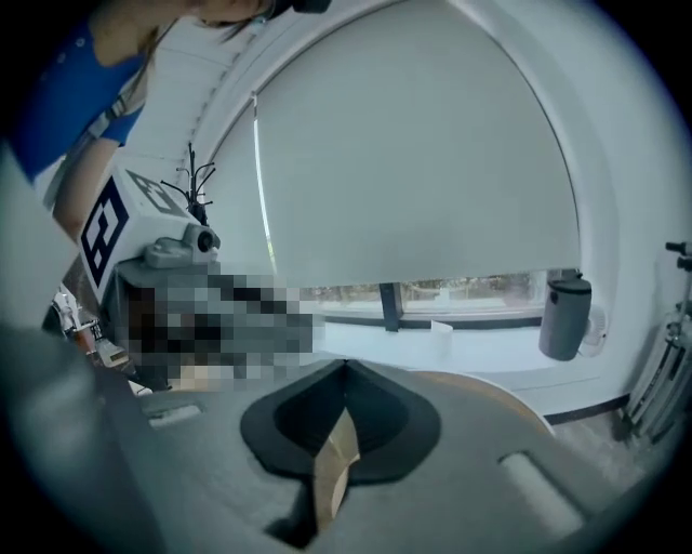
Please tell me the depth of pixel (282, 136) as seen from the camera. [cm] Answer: Its depth is about 90.5 cm.
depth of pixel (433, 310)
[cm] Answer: 90.6 cm, roughly.
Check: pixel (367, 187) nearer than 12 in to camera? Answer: no
